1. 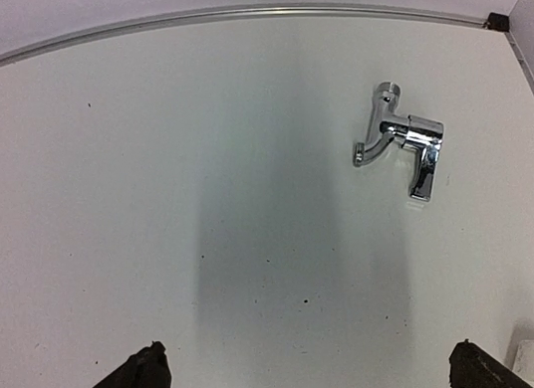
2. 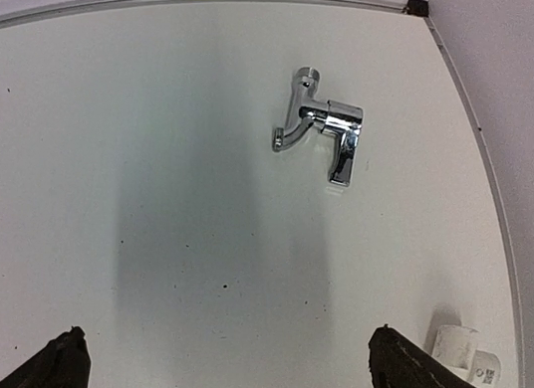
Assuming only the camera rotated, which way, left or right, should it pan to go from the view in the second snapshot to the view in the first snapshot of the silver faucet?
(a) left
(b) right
a
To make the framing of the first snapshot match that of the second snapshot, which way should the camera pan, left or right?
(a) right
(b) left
a
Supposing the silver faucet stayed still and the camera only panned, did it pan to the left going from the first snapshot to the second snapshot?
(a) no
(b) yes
a
